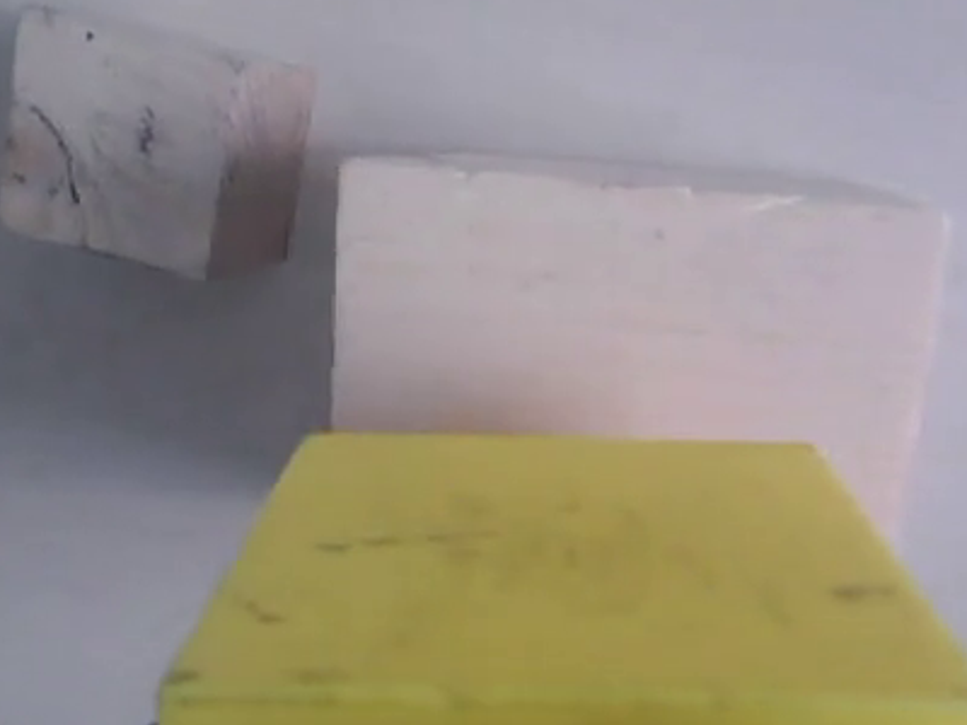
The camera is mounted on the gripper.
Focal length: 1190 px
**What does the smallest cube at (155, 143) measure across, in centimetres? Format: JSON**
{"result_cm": 5.3}

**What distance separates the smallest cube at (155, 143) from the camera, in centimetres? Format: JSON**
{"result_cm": 21.0}

